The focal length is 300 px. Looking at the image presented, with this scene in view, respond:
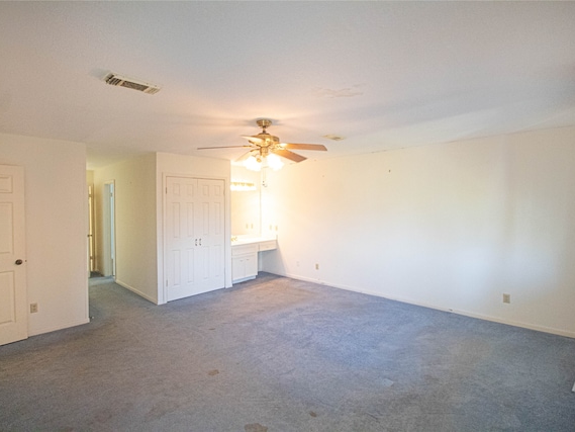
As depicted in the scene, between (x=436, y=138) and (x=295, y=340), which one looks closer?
(x=295, y=340)

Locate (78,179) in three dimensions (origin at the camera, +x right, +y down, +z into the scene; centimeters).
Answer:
(-280, -49, 397)

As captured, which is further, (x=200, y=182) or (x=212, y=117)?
(x=200, y=182)

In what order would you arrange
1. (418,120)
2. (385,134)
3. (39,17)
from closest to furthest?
(39,17)
(418,120)
(385,134)

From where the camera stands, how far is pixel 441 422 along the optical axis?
2.21m

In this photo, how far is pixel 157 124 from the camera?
10.5 feet

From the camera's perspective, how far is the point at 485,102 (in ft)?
9.00

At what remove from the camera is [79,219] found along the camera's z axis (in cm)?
399

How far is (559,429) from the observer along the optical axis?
7.16ft

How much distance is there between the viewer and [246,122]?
124 inches

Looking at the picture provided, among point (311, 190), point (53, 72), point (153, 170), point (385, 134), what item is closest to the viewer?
point (53, 72)

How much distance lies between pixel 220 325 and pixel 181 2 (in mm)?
3531

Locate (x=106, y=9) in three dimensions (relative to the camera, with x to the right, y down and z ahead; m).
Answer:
(-0.83, -0.94, 1.36)

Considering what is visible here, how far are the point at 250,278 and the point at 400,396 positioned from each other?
415cm

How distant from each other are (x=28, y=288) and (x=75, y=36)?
3.40 metres

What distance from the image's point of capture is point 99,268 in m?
6.78

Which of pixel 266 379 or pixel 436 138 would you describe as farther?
pixel 436 138

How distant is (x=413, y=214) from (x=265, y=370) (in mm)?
3326

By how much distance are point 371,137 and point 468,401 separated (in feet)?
9.78

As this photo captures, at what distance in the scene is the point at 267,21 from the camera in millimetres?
1487

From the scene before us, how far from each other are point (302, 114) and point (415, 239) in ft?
9.86

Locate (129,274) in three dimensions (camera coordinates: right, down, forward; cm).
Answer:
(-292, 108, 551)

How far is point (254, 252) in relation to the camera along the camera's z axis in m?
6.29
